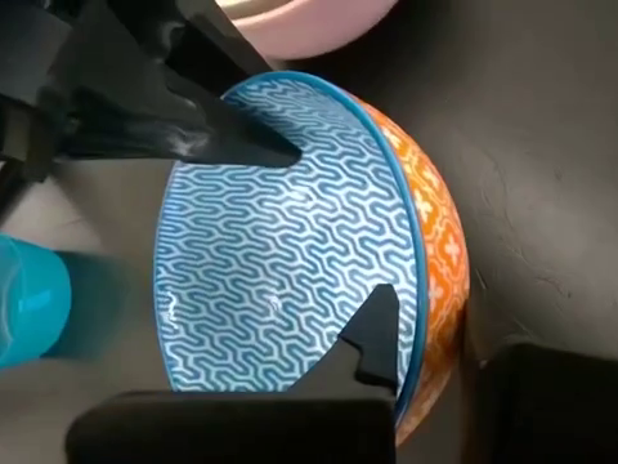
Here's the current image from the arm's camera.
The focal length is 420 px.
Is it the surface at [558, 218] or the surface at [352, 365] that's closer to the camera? the surface at [352, 365]
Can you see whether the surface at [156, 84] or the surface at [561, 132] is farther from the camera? the surface at [561, 132]
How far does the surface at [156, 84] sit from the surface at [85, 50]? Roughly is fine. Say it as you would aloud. two centimetres
